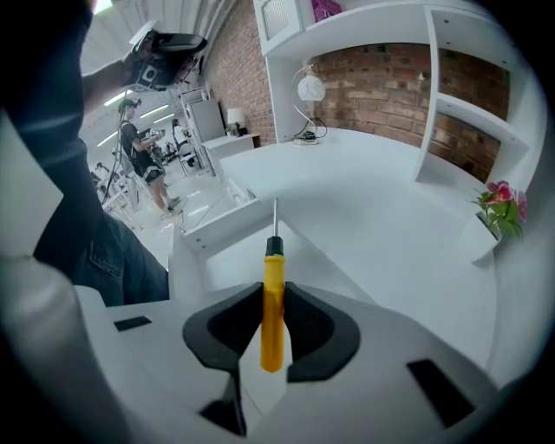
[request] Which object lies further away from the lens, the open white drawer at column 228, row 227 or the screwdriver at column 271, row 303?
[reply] That would be the open white drawer.
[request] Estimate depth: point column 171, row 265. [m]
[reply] It's 0.205 metres away.
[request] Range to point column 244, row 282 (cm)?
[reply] It's about 29.2 centimetres away.
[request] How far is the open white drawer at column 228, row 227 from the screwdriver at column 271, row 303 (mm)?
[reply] That's roughly 319 millimetres.
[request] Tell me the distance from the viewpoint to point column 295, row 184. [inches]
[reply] Estimated at 12.9 inches.
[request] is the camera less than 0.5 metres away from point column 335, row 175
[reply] Yes.
